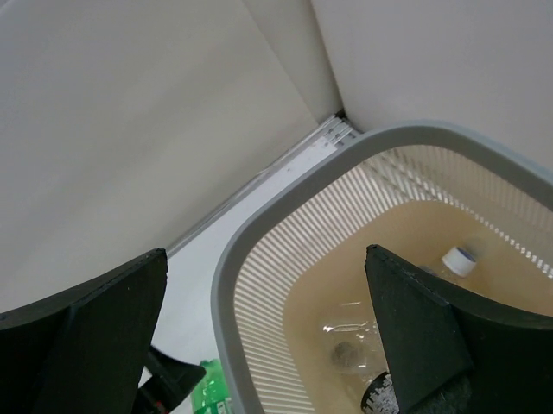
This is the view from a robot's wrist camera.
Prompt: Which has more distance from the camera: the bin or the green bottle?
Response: the green bottle

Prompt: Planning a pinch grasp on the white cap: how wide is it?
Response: 2.9cm

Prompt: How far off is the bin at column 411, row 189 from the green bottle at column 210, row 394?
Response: 42.7cm

